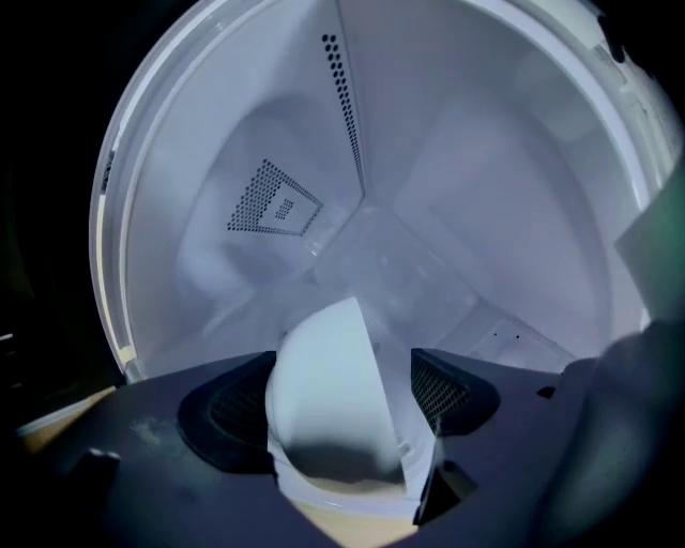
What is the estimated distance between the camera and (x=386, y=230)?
0.253 m

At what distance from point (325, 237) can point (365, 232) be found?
0.065 meters

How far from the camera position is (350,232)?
264mm

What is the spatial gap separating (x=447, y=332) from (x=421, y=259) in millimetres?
140

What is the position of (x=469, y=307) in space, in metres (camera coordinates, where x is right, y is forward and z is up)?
(0.216, 0.236, -0.060)

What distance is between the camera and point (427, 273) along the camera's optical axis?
250mm

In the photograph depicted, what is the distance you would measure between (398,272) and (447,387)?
22.2 cm

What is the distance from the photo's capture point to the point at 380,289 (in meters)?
0.269

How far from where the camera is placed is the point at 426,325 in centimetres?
25.7

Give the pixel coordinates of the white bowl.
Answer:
(321, 385)

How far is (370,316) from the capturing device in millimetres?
260

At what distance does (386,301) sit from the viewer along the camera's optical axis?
0.885ft

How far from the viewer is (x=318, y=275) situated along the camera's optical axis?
0.275m

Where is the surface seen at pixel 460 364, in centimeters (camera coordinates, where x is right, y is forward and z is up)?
(4.6, 5.1, -3.6)
